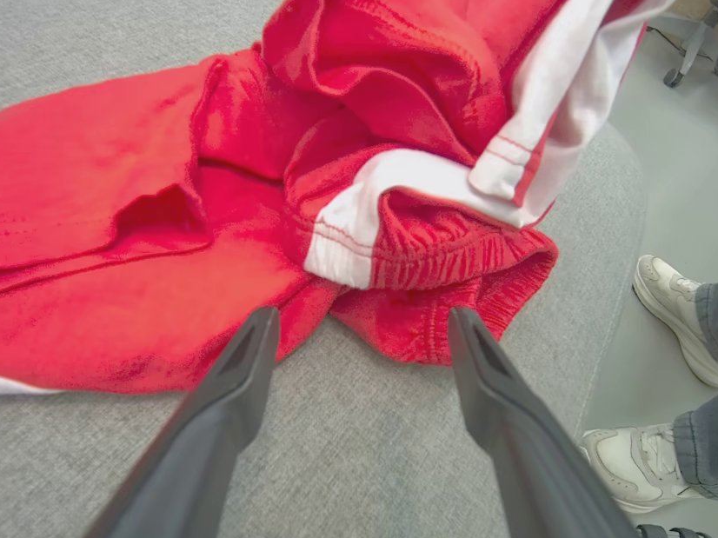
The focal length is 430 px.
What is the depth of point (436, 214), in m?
0.129
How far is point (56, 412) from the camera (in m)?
0.119
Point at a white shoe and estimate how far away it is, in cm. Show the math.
Position in the image: (631, 453)
Edge pixels: (623, 427), (656, 507)
Span in the image = √((656 - 623)² + (507 - 427)²) = 87 px
Real span ≈ 10.8 cm
Depth = focal length × real span / span in the image = 430 × 10.8 / 87 = 53.4 cm
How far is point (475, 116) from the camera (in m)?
0.128
